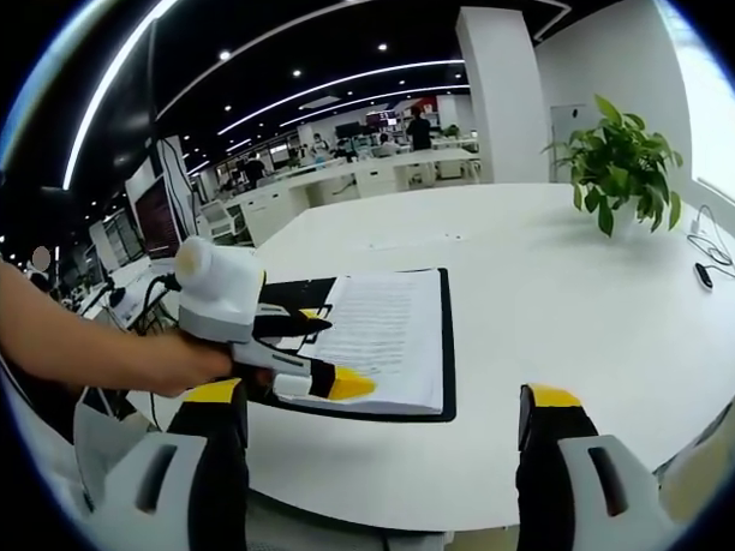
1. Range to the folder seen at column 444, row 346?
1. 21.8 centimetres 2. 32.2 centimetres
2
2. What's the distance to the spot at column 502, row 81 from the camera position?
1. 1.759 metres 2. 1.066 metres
1
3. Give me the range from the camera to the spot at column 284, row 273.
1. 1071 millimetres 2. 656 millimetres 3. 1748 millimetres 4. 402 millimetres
2
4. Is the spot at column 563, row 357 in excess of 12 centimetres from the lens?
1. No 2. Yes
2
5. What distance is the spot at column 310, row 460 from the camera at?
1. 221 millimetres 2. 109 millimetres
1
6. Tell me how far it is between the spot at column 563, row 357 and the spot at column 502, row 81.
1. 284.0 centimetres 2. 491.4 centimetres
1
